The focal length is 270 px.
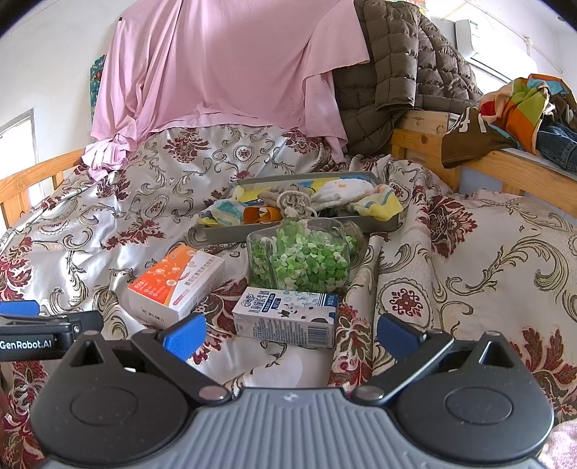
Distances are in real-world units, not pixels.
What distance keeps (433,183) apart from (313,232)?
34.6cm

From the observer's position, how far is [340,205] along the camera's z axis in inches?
18.24

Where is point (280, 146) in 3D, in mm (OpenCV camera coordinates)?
(-34, -309, 753)

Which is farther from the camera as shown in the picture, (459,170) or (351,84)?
(351,84)

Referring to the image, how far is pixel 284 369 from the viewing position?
222 millimetres

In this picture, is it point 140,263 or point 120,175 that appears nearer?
point 140,263

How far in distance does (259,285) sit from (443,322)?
24.4cm

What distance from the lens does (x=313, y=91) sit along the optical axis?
809 millimetres

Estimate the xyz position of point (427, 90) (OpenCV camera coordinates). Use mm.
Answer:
(449, -529, 685)

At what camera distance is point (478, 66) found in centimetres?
108.0

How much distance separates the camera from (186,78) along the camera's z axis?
923mm

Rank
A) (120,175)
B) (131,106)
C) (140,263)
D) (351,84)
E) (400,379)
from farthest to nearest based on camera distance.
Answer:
(131,106) → (351,84) → (120,175) → (140,263) → (400,379)

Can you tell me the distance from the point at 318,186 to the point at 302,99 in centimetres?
58.2

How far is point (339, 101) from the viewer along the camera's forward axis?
0.831 metres

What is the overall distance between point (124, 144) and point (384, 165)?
919 millimetres

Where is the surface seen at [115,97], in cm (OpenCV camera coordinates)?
(-83.0, -71.7, 89.7)

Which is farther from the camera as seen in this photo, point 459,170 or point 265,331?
point 459,170

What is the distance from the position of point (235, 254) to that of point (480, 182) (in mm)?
518

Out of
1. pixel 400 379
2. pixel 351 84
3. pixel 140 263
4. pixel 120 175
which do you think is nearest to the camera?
pixel 400 379

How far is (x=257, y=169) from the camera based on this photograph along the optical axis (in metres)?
0.711

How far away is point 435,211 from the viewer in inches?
16.29

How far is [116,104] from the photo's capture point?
91.0cm

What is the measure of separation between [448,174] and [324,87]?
0.529 metres
